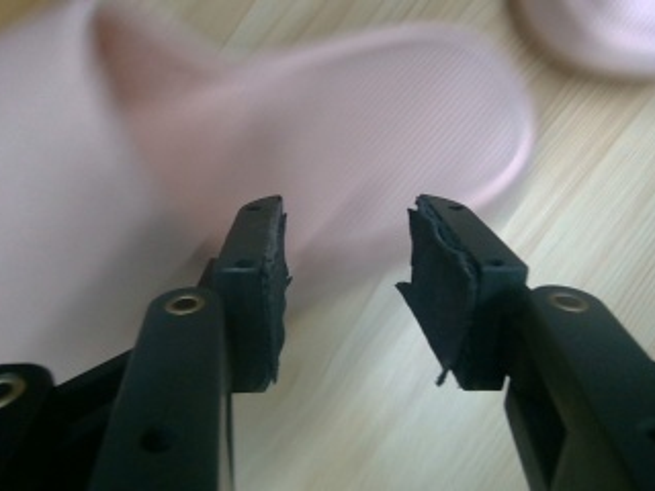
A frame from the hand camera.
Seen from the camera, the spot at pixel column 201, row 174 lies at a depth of 7.0 inches.
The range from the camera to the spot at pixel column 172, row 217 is 6.9 inches.
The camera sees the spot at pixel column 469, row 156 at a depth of 7.5 inches.
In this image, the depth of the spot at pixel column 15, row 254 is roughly 6.5 inches.
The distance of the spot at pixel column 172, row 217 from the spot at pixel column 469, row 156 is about 4.9 inches.
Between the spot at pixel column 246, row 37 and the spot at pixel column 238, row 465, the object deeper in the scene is the spot at pixel column 246, row 37.
